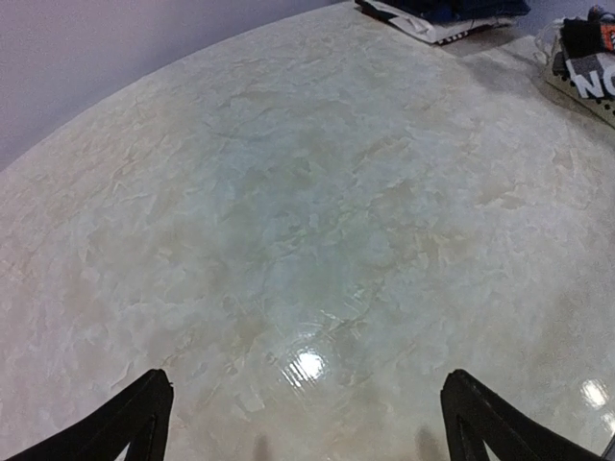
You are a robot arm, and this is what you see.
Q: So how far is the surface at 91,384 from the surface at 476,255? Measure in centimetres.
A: Approximately 31 cm.
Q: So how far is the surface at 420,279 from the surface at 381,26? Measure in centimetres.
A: Approximately 45 cm.
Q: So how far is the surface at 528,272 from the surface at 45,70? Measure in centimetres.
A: Approximately 66 cm.
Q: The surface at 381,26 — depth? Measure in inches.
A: Its depth is about 19 in.
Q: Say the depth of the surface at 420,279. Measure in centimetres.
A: Around 22 cm.
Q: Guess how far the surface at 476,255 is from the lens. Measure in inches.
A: That's 9 in.
